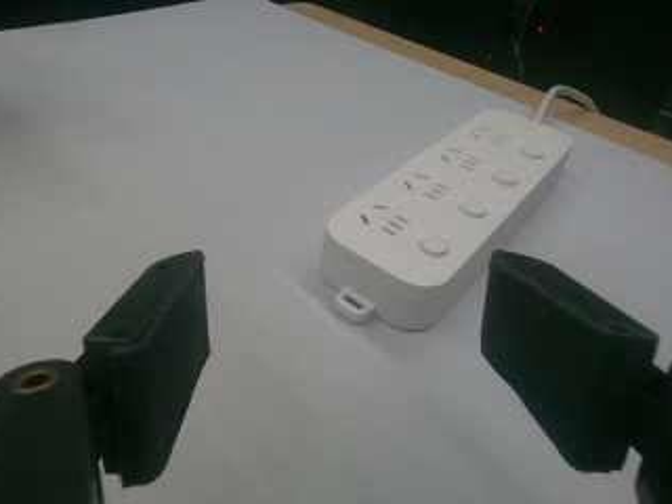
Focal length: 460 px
If you measured from the camera, would the spot at pixel column 328, row 171 or the power strip at column 448, row 221 be closer?
Answer: The power strip at column 448, row 221
If you measured from the camera, would the spot at pixel column 408, row 370 or the spot at pixel column 574, row 76 be closer?
Answer: The spot at pixel column 408, row 370
If you measured from the camera, would the spot at pixel column 133, row 244 or the spot at pixel column 532, row 307 be closer?
Answer: The spot at pixel column 532, row 307
Say the depth of the spot at pixel column 51, row 114. Roughly is fine.
Answer: 34 cm
Compute the depth of the spot at pixel column 549, row 131 in camera coordinates. Roughly is fine.
Answer: 32 cm
